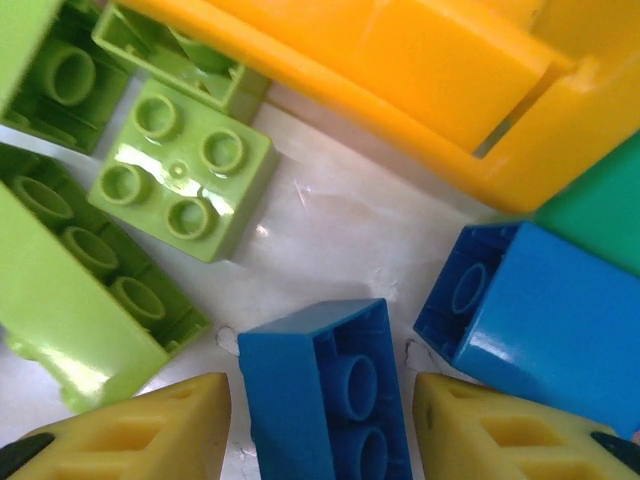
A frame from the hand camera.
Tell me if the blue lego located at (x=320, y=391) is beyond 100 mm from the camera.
no
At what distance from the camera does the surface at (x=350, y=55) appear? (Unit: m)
0.069
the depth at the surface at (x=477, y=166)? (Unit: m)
0.072
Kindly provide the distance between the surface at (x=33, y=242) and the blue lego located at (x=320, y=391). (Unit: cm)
6.1
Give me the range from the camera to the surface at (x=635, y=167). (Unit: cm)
6.2
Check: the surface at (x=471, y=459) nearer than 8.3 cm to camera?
yes
